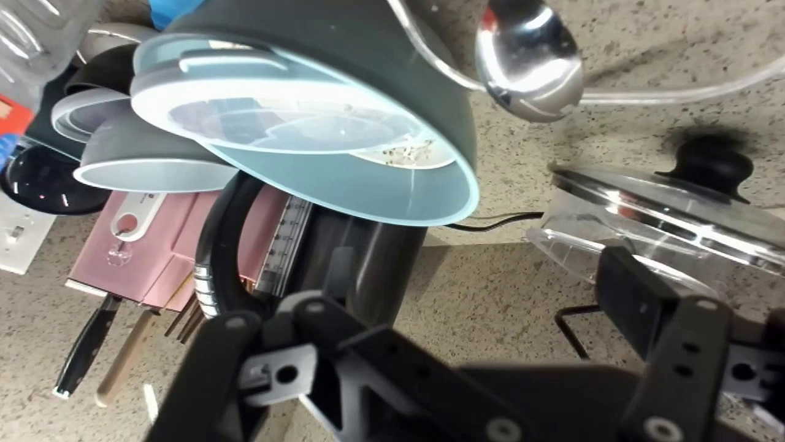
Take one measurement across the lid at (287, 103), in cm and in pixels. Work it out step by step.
Actual span ≈ 14.4 cm
Opposite edges: (134, 79), (428, 125)
Span in pixels = √((428 - 134)² + (125 - 79)²) = 298 px
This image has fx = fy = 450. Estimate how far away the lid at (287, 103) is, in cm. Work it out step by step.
Depth = focal length · actual span / span in pixels = 450 · 14.4 / 298 = 21.7 cm
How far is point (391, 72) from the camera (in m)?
0.205
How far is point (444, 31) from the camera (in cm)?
28.3
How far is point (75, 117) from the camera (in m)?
0.383
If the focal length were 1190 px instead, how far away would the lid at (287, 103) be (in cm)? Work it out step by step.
Depth = focal length · actual span / span in pixels = 1190 · 14.4 / 298 = 57.5 cm
